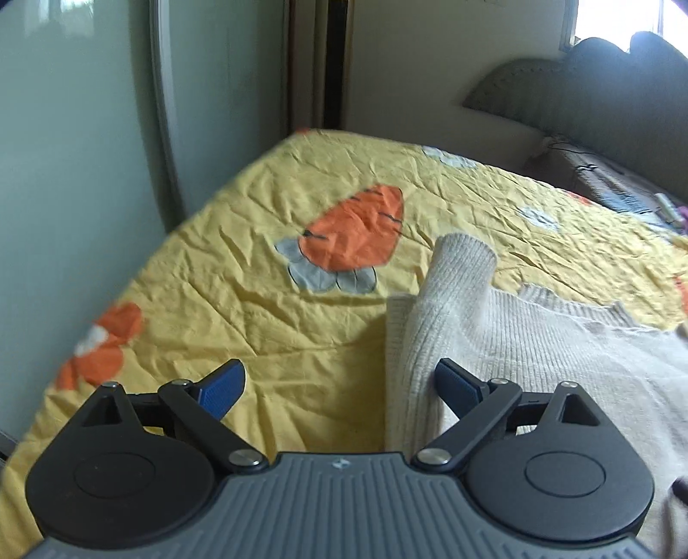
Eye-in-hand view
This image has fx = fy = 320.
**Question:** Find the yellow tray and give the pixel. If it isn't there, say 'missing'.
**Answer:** missing

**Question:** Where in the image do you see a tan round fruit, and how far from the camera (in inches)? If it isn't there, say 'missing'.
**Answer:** missing

**Question:** Give the pixel coordinates of a cream knitted sweater. If it isn't there, say 'missing'.
**Answer:** x=516, y=344

**Question:** Which is further into the scene, the spot at pixel x=426, y=243 or the spot at pixel x=316, y=276?
**Answer:** the spot at pixel x=426, y=243

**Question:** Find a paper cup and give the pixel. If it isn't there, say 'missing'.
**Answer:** missing

**Question:** Report the point-to-point distance between the spot at pixel x=563, y=368 and the yellow bedspread located at x=258, y=309. (Unit: inches) Round it. If it isn't there, say 'missing'.
**Answer:** approximately 9 in

**Question:** Find the difference in distance from the camera, the spot at pixel x=448, y=170 versus the spot at pixel x=612, y=358. (Unit: inches) Round it.
**Answer:** approximately 11 in

